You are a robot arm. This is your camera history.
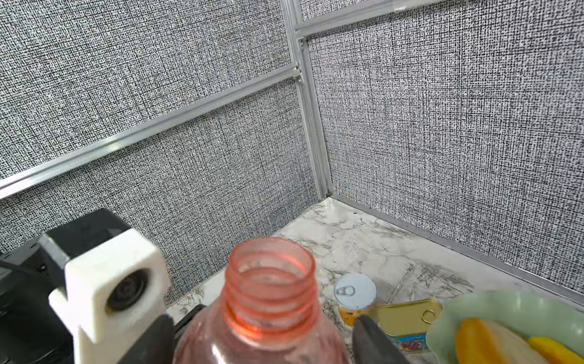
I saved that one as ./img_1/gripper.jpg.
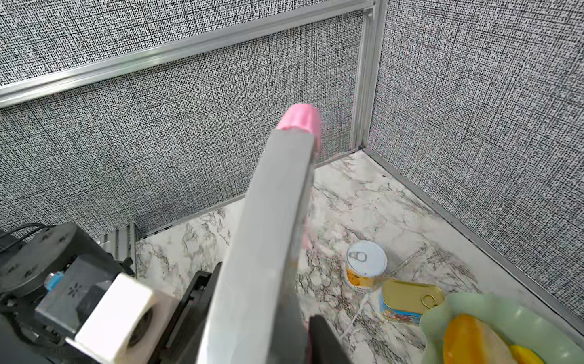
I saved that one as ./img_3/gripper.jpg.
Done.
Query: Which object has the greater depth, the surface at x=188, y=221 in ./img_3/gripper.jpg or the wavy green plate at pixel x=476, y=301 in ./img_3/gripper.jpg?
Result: The surface at x=188, y=221 in ./img_3/gripper.jpg.
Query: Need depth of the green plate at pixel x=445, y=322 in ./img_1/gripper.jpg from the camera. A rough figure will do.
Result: 0.43 m.
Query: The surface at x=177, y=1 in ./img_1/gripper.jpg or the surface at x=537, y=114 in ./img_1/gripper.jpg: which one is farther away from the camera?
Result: The surface at x=177, y=1 in ./img_1/gripper.jpg.
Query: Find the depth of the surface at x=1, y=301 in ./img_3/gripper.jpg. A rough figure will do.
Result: 0.18 m.
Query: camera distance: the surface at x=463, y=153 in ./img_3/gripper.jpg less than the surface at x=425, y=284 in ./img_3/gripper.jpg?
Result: Nope.
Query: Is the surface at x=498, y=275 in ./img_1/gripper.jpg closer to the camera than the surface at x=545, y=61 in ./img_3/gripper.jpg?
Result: Nope.
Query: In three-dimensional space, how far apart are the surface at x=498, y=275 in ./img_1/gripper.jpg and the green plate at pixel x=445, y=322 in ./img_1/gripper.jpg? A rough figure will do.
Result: 0.20 m.
